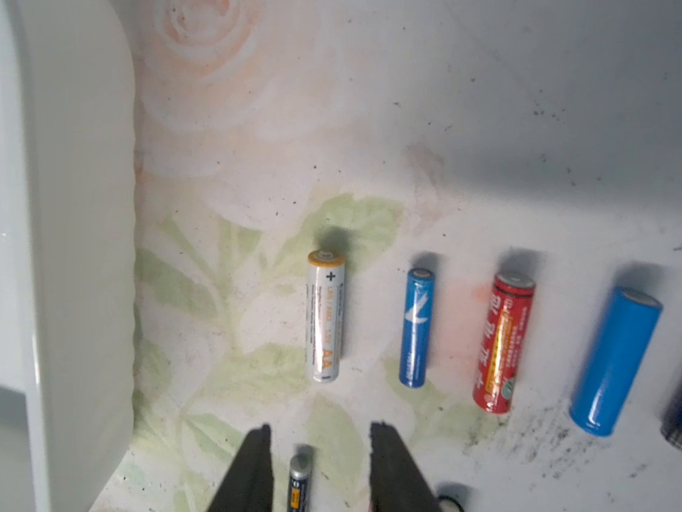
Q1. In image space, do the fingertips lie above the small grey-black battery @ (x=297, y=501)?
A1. yes

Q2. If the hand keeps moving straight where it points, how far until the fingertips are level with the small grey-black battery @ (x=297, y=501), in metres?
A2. around 0.05 metres

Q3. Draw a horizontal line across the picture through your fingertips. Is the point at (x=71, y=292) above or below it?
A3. above

